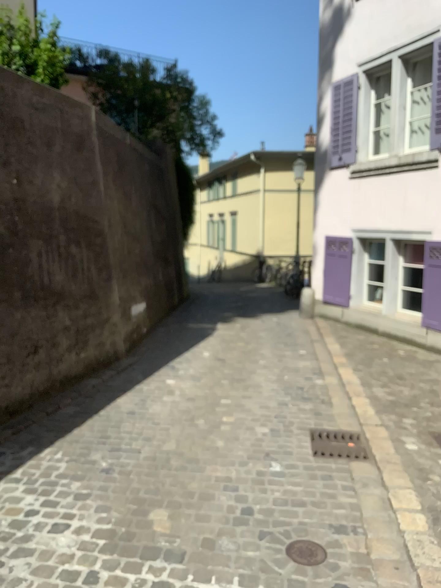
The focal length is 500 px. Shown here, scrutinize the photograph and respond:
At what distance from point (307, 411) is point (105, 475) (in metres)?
1.87

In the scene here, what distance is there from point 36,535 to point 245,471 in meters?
1.22

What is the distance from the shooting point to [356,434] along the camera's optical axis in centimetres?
362

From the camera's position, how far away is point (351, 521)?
98.1 inches

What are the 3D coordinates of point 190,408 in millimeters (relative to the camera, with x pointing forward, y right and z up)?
(4105, -253, -960)

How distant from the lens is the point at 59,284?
451cm

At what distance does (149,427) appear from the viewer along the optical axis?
3670 mm

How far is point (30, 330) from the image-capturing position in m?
4.03

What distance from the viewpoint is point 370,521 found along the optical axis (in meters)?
2.50

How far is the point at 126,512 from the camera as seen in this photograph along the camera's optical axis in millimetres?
2514

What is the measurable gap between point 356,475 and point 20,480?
195 cm

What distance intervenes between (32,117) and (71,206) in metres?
0.86

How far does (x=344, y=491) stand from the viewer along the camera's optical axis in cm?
278

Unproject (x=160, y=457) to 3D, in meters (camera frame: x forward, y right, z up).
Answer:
(3.17, -0.38, -1.05)

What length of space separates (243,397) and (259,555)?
7.45 ft

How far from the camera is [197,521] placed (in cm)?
245

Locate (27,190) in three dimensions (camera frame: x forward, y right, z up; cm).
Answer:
(416, -162, 85)
